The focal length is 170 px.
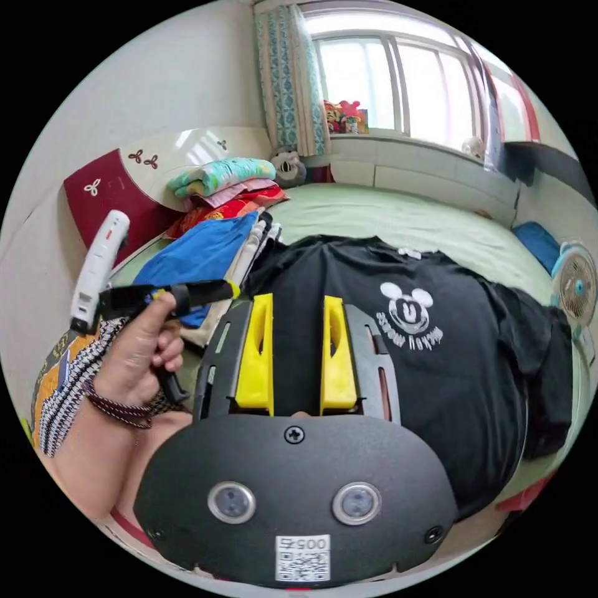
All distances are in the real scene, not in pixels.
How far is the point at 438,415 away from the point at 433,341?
0.390 ft

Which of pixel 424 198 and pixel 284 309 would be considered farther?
pixel 424 198

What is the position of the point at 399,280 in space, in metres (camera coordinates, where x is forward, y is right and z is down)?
(0.329, 0.205, -0.049)

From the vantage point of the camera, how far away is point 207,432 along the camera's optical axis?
0.04 metres

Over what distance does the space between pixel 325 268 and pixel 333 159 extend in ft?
4.39

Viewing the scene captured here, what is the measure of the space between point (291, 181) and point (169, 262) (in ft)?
3.96

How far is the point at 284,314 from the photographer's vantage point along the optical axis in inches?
11.42

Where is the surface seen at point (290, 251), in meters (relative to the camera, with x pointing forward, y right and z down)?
(0.415, -0.026, -0.129)

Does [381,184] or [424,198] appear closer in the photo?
[424,198]

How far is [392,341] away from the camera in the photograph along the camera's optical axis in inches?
9.62

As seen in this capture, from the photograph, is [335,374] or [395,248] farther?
[395,248]

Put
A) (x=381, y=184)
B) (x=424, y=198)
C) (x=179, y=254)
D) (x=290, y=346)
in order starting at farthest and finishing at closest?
(x=381, y=184) > (x=424, y=198) > (x=179, y=254) > (x=290, y=346)

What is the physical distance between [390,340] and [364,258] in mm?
214

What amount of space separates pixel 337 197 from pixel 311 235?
0.60 meters

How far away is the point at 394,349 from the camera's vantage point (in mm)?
235

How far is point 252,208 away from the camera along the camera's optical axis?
702 millimetres

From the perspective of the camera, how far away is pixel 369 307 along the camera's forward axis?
11.51 inches

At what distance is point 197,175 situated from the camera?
0.52m

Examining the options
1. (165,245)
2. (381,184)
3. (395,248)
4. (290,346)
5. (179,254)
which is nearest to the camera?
(290,346)

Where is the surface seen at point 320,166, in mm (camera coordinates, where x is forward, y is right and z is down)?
(1193, 162, -1143)

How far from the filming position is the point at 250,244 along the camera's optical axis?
13.52 inches

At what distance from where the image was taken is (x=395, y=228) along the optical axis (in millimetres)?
510

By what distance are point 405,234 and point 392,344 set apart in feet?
1.36
